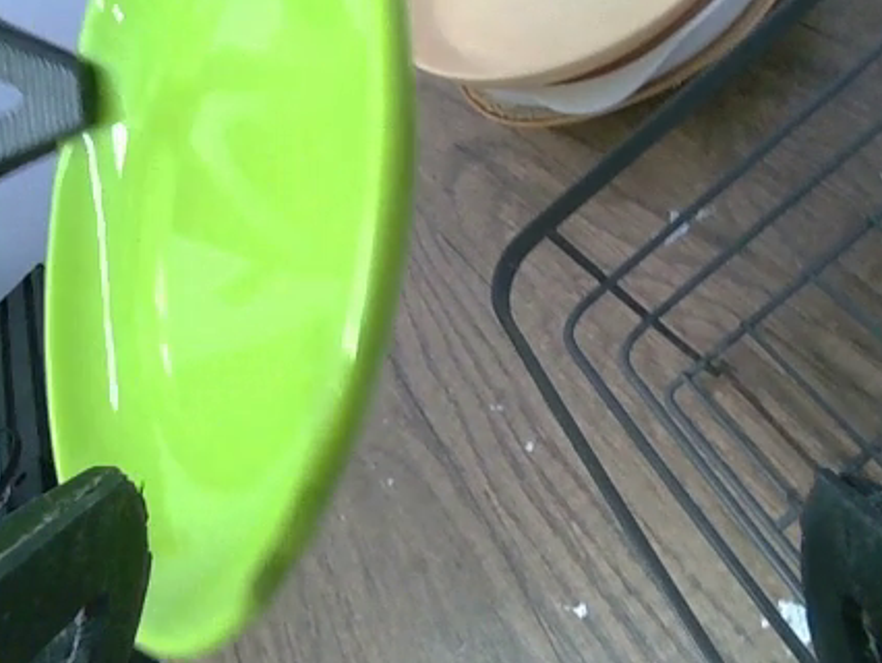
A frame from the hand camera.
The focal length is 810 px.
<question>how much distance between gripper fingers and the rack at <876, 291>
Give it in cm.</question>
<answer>25.5 centimetres in a straight line.</answer>
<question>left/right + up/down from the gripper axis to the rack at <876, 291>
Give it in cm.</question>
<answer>Go 15.1 centimetres to the right and 7.7 centimetres down.</answer>
